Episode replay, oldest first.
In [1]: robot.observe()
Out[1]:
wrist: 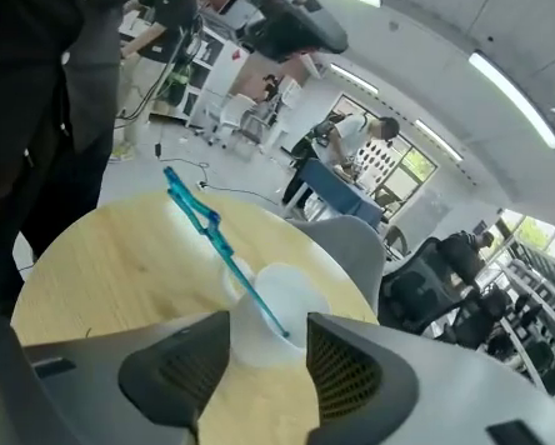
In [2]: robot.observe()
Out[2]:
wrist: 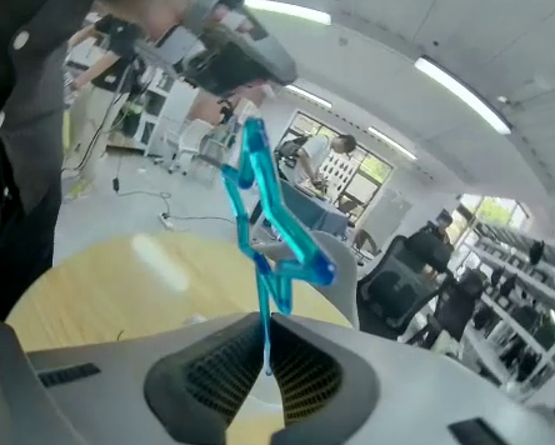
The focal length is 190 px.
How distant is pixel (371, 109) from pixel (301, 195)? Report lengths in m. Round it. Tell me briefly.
From pixel (301, 195) to pixel (371, 109) it is 3.1 m.

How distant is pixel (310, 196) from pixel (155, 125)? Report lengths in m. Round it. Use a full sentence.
The segment joining pixel (155, 125) and pixel (310, 196) has a length of 2.7 m.

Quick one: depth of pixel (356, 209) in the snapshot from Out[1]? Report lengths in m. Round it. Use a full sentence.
The z-distance from the camera to pixel (356, 209) in the snapshot from Out[1] is 1.4 m.

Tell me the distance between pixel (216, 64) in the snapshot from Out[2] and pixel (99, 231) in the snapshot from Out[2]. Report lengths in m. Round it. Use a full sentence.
A straight line from pixel (216, 64) in the snapshot from Out[2] to pixel (99, 231) in the snapshot from Out[2] would be 1.7 m long.

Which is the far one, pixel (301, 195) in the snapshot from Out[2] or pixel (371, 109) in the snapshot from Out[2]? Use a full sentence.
From the camera's viewpoint, the farther of pixel (301, 195) in the snapshot from Out[2] and pixel (371, 109) in the snapshot from Out[2] is pixel (371, 109) in the snapshot from Out[2].

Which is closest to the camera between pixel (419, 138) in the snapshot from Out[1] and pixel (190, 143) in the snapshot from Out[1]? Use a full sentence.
Between pixel (419, 138) in the snapshot from Out[1] and pixel (190, 143) in the snapshot from Out[1], the one that comes first in depth is pixel (190, 143) in the snapshot from Out[1].

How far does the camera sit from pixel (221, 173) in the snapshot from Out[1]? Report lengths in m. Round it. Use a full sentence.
From where the picture was taken, pixel (221, 173) in the snapshot from Out[1] is about 2.3 m away.

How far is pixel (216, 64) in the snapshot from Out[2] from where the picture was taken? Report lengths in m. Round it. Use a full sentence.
Pixel (216, 64) in the snapshot from Out[2] appears at a camera distance of 0.2 m.

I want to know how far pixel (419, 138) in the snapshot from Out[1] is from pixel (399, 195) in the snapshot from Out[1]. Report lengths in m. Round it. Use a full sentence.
The Euclidean distance from pixel (419, 138) in the snapshot from Out[1] to pixel (399, 195) in the snapshot from Out[1] measures 1.7 m.

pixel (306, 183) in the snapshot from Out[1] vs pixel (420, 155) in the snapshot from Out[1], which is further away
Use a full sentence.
Of the pair pixel (306, 183) in the snapshot from Out[1] and pixel (420, 155) in the snapshot from Out[1], the one farther out is pixel (420, 155) in the snapshot from Out[1].

